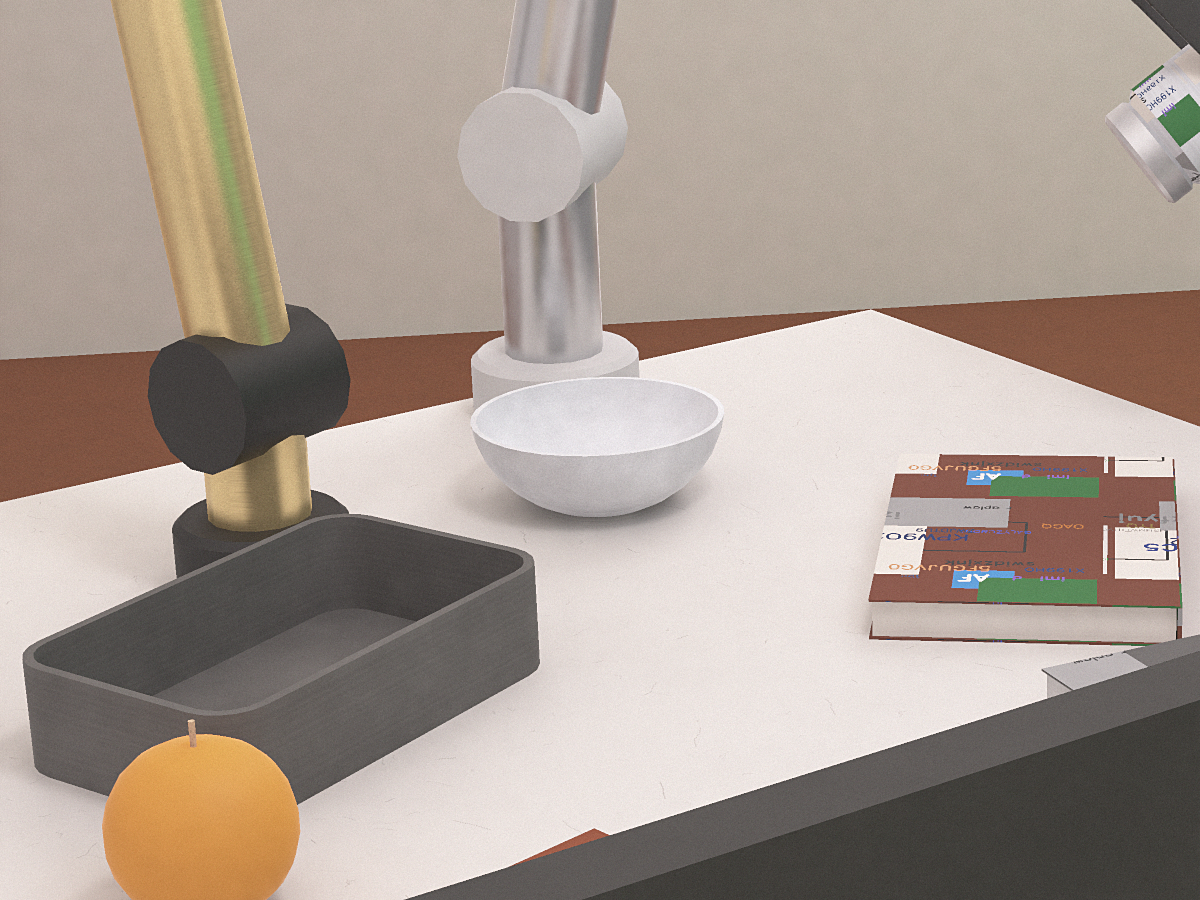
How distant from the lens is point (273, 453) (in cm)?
137.4

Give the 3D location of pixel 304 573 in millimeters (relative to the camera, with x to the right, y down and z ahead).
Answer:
(-137, 57, 1352)

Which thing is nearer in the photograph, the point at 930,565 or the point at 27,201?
the point at 930,565

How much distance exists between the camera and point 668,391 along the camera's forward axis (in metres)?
1.54

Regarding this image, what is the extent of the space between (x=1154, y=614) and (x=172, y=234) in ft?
1.58

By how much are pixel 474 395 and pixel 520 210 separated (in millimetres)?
120

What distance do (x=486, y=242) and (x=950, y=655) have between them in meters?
3.08

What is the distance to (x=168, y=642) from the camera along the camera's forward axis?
1285 millimetres

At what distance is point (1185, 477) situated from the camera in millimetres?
1502

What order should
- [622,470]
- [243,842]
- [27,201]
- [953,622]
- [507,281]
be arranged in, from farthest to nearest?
[27,201]
[507,281]
[622,470]
[953,622]
[243,842]

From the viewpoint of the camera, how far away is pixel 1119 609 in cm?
129.3

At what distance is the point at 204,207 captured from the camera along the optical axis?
1.34 m

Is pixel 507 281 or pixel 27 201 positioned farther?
pixel 27 201

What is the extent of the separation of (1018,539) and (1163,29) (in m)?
0.31

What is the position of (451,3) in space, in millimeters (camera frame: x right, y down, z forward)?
(-215, -646, 4216)

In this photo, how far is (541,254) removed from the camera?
1.60m

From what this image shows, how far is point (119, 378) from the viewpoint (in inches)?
166.42
